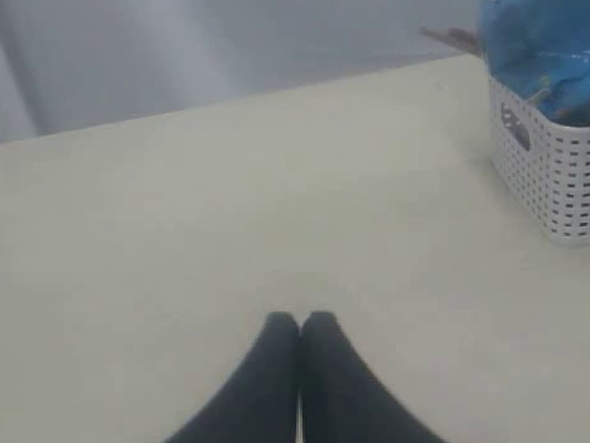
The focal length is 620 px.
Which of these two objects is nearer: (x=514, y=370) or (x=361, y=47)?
(x=514, y=370)

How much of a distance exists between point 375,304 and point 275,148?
0.25 m

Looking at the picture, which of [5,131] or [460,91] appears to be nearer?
[460,91]

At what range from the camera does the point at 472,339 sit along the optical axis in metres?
0.36

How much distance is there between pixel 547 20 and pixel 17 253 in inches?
16.86

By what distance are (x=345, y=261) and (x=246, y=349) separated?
0.329 ft

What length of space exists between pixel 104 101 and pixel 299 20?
289 mm

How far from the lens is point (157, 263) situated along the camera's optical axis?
0.47 metres

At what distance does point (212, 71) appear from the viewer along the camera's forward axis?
0.81 metres

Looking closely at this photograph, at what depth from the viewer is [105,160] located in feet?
2.10

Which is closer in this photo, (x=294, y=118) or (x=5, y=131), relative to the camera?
(x=294, y=118)

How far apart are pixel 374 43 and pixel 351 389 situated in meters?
0.75

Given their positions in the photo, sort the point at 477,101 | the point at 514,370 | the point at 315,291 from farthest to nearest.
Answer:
1. the point at 477,101
2. the point at 315,291
3. the point at 514,370

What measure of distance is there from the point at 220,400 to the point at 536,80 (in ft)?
1.13

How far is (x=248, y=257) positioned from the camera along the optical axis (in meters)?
0.46

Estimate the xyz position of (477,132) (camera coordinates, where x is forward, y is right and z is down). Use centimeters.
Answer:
(57.2, 16.9, -8.2)

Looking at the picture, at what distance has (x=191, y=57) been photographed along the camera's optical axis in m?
0.80

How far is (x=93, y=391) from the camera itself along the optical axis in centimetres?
37.6

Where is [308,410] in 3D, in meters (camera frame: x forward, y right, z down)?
(0.096, 0.002, 0.029)

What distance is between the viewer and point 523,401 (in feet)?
1.07

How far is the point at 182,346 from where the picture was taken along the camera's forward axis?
1.300 feet

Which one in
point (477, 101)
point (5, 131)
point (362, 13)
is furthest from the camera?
point (5, 131)

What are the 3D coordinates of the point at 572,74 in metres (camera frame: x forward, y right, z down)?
(0.356, 0.160, -0.085)
